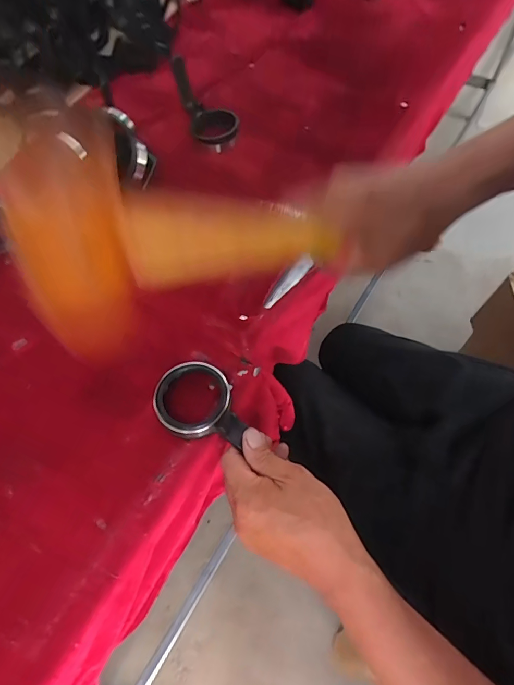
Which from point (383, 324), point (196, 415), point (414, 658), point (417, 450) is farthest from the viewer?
point (383, 324)

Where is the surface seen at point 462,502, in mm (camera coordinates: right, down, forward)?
(199, 156, 390)

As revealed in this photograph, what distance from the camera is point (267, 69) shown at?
72.1cm

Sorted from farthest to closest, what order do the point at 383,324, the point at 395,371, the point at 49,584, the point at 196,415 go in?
1. the point at 383,324
2. the point at 395,371
3. the point at 196,415
4. the point at 49,584

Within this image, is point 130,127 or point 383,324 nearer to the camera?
point 130,127

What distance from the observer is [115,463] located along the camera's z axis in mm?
369

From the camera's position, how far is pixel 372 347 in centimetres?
68.8

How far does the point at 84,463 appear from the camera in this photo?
369 mm

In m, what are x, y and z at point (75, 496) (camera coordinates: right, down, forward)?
(-0.160, 0.136, 0.354)

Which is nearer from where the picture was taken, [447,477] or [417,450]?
[447,477]

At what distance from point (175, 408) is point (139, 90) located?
1.935 feet

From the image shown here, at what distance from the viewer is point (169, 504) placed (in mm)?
358

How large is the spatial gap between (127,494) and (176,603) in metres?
0.718

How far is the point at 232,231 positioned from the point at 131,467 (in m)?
0.232

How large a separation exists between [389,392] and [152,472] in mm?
389

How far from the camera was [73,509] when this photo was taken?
13.72 inches

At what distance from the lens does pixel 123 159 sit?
509 millimetres

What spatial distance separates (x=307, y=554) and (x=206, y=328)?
0.236 metres

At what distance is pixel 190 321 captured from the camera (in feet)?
1.414

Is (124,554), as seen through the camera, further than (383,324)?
No

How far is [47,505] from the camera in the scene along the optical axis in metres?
0.349

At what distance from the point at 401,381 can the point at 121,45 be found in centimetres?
73.2

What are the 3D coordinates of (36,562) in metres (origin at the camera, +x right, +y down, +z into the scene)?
(-0.180, 0.180, 0.328)
